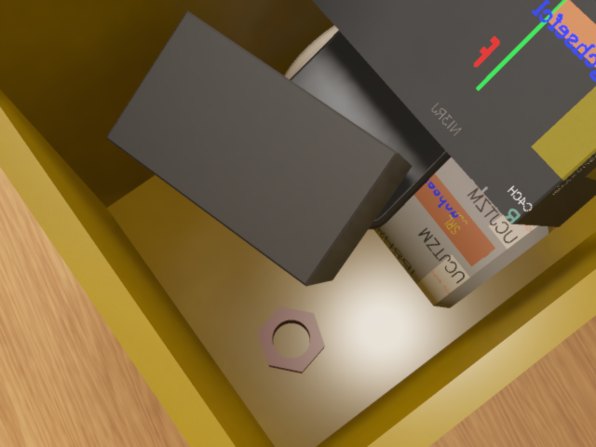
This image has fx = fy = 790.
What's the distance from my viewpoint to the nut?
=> 430 millimeters.
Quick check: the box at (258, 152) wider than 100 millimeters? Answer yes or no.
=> No.
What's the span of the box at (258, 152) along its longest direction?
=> 101 millimeters.
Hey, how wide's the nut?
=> 31 millimeters.
